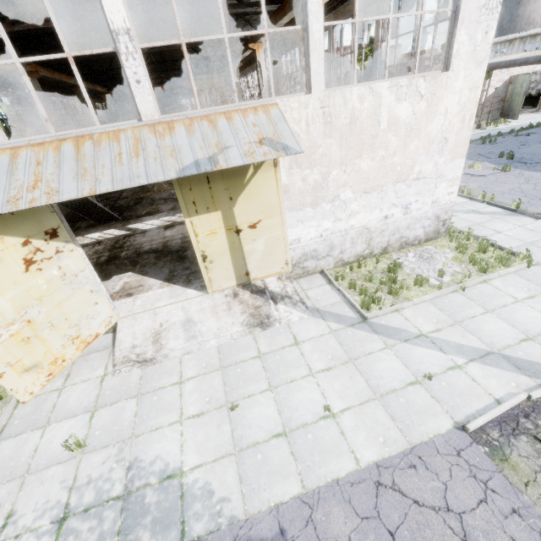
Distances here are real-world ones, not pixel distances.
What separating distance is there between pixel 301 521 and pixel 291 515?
0.17 metres

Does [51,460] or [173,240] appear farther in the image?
[173,240]

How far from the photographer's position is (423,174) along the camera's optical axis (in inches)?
348

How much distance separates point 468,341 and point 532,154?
19.3 m

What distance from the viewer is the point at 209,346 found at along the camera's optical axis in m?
7.38

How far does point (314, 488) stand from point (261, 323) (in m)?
4.05

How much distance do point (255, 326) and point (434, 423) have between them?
456 centimetres

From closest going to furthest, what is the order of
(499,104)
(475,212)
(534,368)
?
1. (534,368)
2. (475,212)
3. (499,104)

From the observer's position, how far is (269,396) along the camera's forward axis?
232 inches

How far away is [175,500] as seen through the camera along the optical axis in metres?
4.55

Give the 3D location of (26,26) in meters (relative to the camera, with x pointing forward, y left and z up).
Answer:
(9.65, 8.70, 8.70)

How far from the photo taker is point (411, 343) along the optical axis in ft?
21.5

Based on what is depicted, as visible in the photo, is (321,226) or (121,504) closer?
(121,504)

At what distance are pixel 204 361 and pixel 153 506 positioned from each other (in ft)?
9.66

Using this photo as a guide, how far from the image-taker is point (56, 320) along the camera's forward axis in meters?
6.56

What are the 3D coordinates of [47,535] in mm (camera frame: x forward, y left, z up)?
(4395, 3619, -4305)

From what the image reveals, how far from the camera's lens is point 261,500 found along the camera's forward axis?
4402mm

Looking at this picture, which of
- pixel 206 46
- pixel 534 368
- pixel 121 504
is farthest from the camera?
pixel 206 46

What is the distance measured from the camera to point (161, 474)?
4.91 m

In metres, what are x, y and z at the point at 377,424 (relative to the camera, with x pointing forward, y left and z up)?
(5.12, -2.02, -2.92)

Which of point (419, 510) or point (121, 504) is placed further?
point (121, 504)

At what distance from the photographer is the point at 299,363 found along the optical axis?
6.51 meters

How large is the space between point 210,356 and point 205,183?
178 inches
